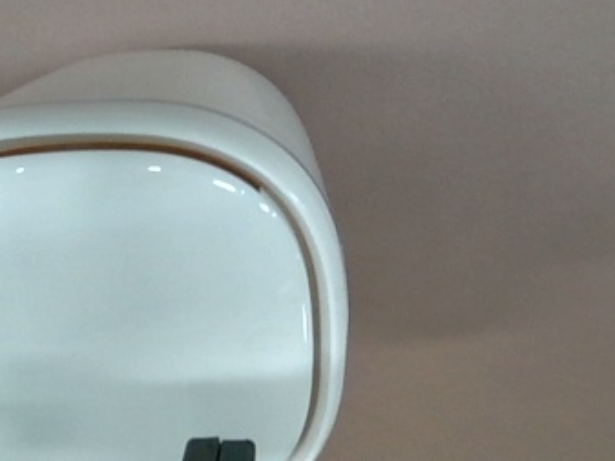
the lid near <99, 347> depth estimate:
188 mm.
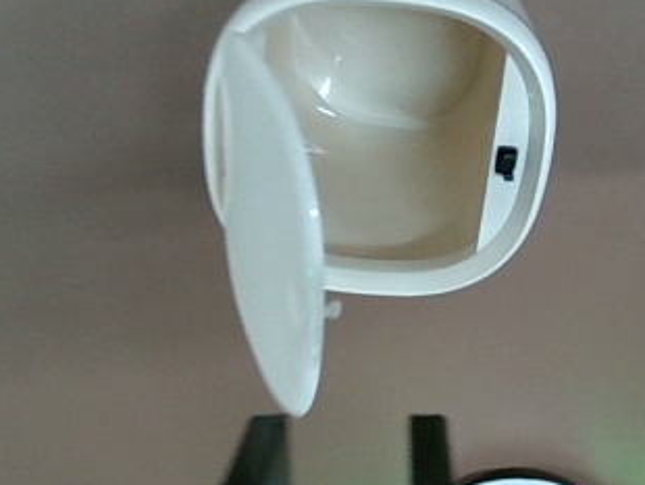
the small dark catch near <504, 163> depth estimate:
301 mm.
